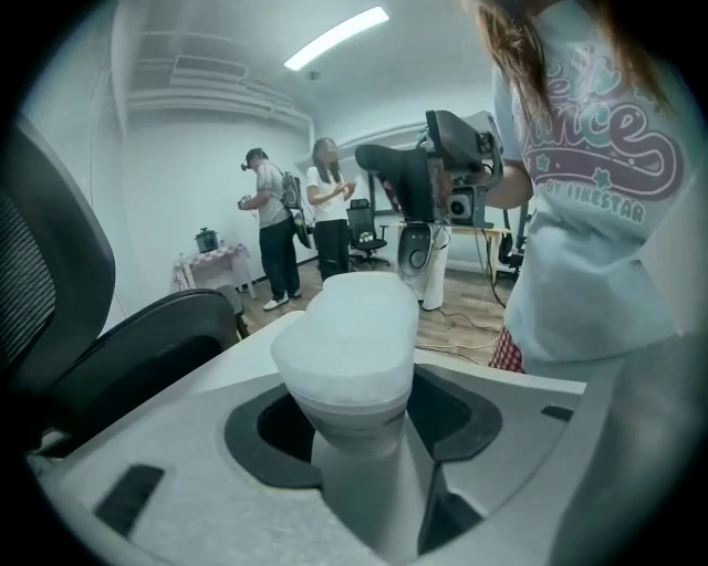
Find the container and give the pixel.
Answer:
(347, 331)

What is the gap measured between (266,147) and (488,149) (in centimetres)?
326.6

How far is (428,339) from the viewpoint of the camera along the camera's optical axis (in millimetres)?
1209

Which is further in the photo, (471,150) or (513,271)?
(513,271)

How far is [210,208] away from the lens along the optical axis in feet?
5.453

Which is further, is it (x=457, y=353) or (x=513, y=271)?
(x=513, y=271)

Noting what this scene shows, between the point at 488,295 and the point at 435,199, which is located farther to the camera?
the point at 488,295

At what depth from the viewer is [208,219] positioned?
167.4 centimetres

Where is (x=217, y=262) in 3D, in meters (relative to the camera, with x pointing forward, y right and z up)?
(1.977, -2.046, 0.316)

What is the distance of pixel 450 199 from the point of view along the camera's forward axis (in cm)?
17.6

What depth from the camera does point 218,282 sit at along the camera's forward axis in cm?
204.0

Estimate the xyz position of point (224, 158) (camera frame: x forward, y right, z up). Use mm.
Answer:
(1600, -1870, 1744)

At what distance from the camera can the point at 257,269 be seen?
2.444 metres

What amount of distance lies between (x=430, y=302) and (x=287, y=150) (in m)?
3.326

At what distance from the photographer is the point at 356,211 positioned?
2.697 meters

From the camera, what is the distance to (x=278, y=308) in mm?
1789

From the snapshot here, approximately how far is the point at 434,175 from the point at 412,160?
0.033 m

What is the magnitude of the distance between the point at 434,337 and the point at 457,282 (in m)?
1.196
